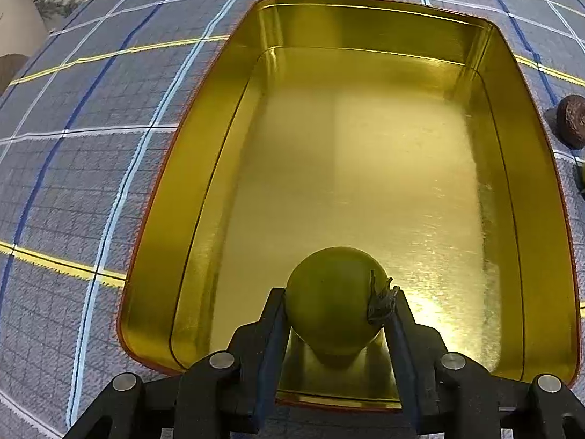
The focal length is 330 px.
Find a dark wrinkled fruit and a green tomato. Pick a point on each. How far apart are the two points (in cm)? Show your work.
Dark wrinkled fruit: at (576, 123), depth ≈ 18.3 cm
Green tomato: at (335, 288), depth ≈ 10.4 cm
Offset across the image ≈ 19.4 cm
Depth offset = 18.3 − 10.4 = 7.9 cm
Straight-line distance = √(offset across the image² + depth offset²) = √(19.4² + 7.9²) = 20.9 cm
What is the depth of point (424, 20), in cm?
20.1
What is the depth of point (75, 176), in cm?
18.7
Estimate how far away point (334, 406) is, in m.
0.092
